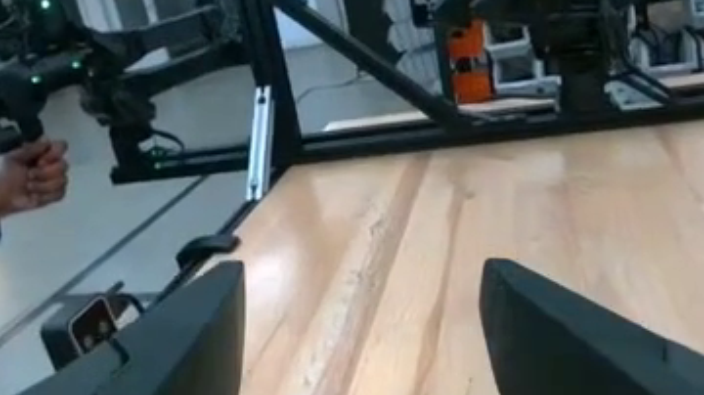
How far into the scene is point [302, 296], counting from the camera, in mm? Around 508 millimeters.
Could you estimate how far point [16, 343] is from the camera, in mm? Somewhere near 2260 millimeters.
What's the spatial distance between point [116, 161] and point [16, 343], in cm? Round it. roughly 168 centimeters
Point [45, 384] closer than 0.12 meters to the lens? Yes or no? yes
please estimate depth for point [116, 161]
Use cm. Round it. Roughly 95 centimeters from the viewpoint.
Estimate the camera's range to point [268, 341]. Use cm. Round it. Depth: 46 centimeters.
